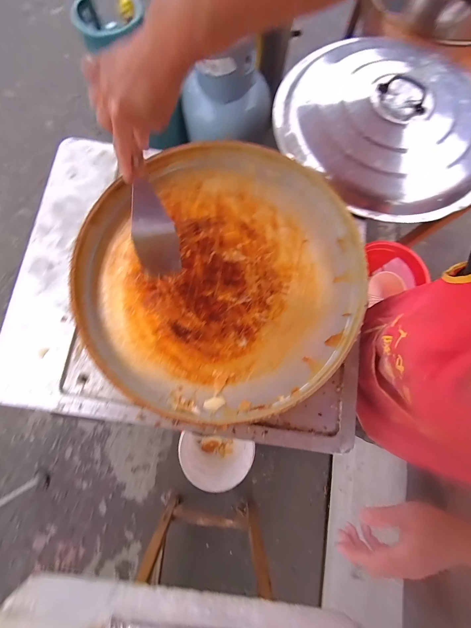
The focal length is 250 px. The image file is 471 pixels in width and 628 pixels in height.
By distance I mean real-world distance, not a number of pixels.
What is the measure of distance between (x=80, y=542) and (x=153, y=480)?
35.7 cm

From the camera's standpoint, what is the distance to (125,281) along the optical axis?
507 mm

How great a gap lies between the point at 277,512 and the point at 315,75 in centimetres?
157.3

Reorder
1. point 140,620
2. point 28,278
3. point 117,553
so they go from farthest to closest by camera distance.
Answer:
1. point 117,553
2. point 28,278
3. point 140,620

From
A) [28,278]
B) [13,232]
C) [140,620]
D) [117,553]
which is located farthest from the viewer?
[13,232]

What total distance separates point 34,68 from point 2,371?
5.817ft

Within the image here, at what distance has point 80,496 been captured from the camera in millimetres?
1091

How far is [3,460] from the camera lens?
43.35 inches

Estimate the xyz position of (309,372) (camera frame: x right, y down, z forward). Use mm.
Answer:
(140, 111, 476)

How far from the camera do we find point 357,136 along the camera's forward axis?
57.3cm

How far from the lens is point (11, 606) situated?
0.393m

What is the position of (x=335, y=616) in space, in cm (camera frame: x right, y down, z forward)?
(17.3, 52.6, 43.4)

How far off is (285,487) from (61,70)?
2415mm

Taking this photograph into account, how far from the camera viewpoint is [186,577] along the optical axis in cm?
90.0

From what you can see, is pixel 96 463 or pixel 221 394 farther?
pixel 96 463

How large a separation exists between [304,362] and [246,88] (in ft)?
2.988

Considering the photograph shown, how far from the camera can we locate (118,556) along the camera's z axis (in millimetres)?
1045

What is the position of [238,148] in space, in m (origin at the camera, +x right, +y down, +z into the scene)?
(0.007, -0.344, 0.521)

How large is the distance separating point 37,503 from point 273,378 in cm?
127.8

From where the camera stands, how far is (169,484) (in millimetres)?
1101

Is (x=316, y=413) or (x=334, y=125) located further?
(x=334, y=125)

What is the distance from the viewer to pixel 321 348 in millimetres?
488

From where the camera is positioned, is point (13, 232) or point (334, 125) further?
point (13, 232)
